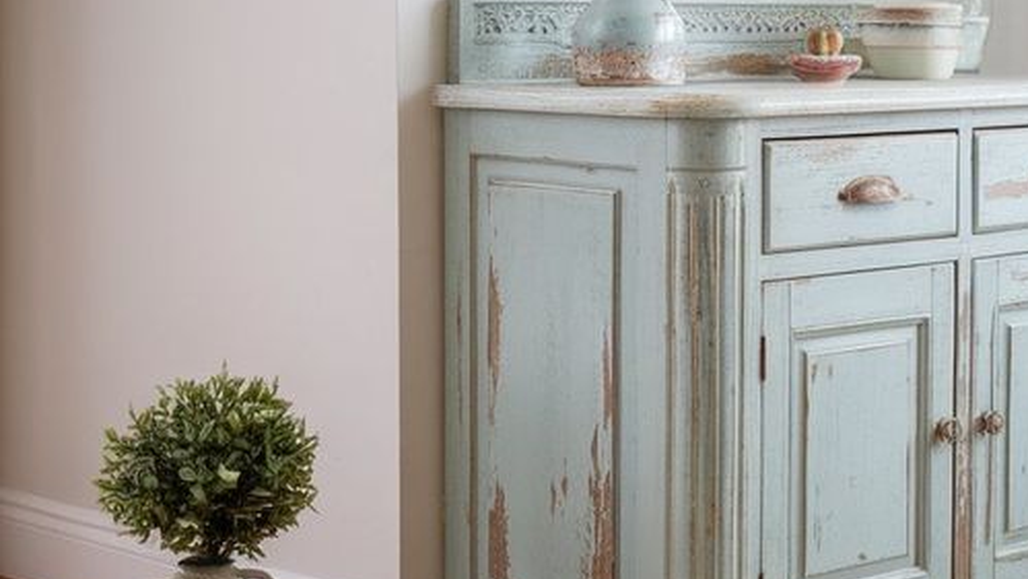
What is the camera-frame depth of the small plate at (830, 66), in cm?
333.4
